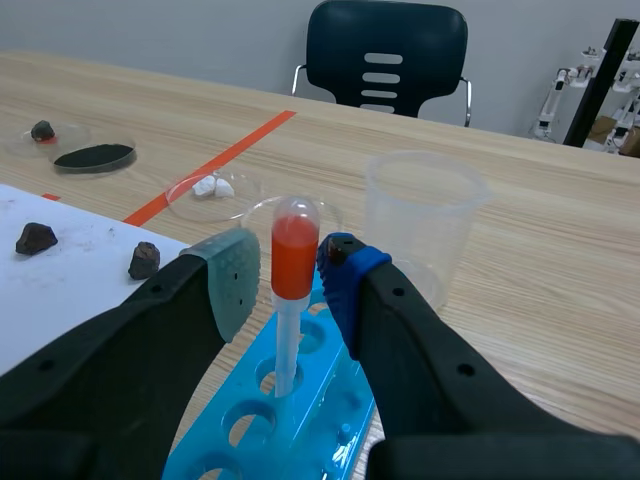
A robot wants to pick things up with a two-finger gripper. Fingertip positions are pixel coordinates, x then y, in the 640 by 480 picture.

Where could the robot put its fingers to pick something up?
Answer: [[12, 240], [64, 250]]

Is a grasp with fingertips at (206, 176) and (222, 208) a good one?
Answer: Yes

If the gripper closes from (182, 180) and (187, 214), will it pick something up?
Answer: No

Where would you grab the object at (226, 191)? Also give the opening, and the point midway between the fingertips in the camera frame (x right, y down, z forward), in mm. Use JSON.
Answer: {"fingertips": [[178, 209], [234, 176]], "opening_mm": 76, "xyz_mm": [-117, -46, 389]}

